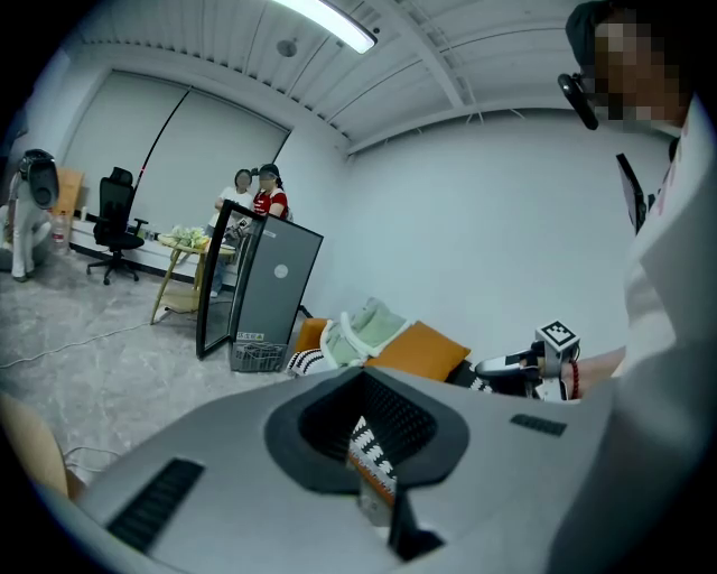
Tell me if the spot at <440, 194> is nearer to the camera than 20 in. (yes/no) no
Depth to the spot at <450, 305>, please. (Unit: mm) That's 923 mm.
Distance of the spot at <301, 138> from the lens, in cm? Looks like 150.1 cm.
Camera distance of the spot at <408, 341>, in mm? Depth: 839 mm.
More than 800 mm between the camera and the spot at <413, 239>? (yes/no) yes
